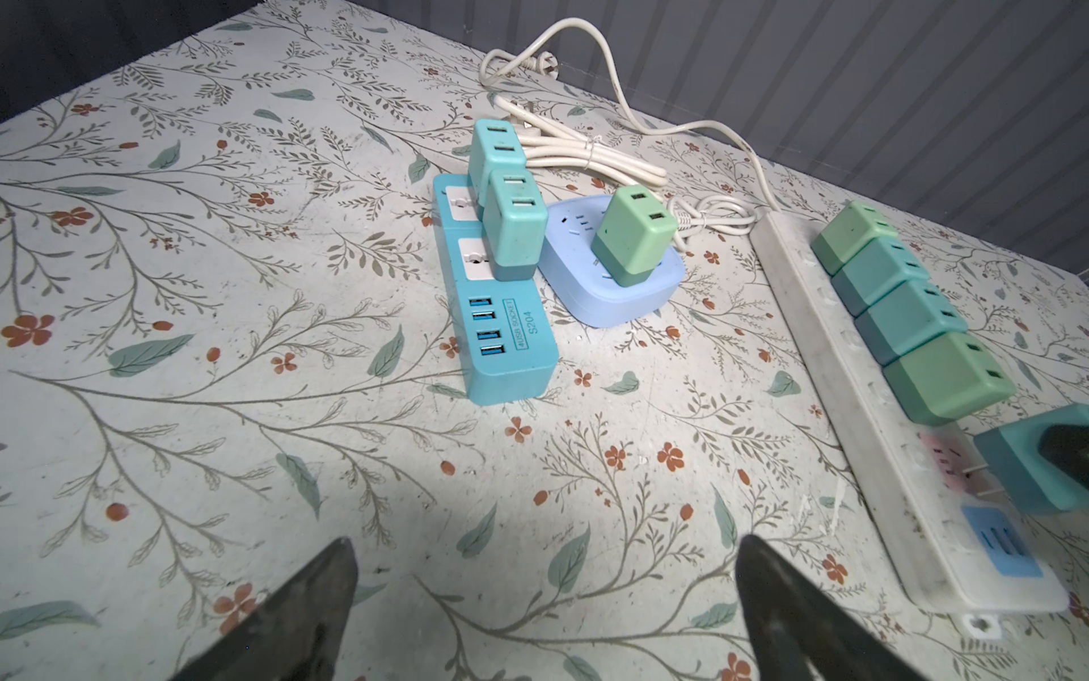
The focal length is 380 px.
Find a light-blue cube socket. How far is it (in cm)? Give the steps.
Pixel: (913, 315)
Endpoints: (895, 287), (920, 345)
Size in pixels = sqrt((920 - 895)**2 + (345 - 287)**2) = 63 px
Real size ~ 4.1 cm
Distance from the camera = focal length * real size / size in pixels = 380 * 4.1 / 63 = 24.7 cm
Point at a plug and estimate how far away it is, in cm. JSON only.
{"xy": [516, 214], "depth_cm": 19.8}
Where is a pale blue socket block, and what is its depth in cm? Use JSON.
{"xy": [603, 303], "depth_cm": 25.0}
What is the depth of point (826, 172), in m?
0.553
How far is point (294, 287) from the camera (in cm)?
23.0
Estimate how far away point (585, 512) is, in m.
0.199
